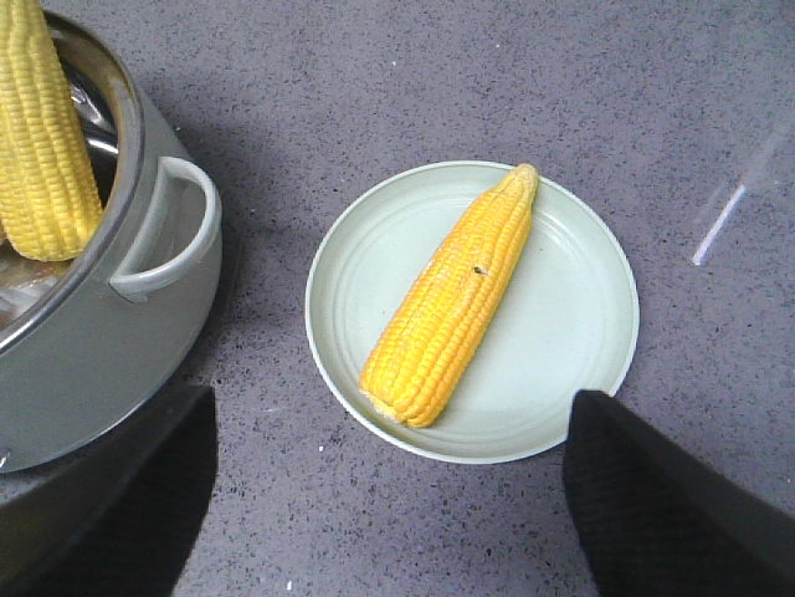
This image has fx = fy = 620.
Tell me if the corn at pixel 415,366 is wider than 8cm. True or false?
false

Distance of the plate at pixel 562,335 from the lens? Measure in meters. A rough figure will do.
0.37m

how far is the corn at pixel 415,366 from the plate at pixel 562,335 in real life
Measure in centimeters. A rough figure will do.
10cm

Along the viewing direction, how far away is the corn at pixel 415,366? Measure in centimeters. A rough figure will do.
32cm

